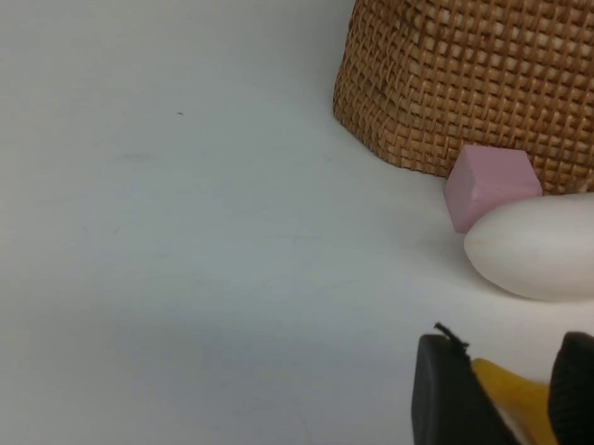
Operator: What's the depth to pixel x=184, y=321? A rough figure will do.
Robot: I'd say 238 millimeters.
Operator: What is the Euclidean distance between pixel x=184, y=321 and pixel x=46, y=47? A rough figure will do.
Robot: About 254 millimeters apart.
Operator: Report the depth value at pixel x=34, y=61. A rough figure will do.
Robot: Looks like 374 millimeters.
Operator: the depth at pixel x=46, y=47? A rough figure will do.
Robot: I'd say 389 millimeters.
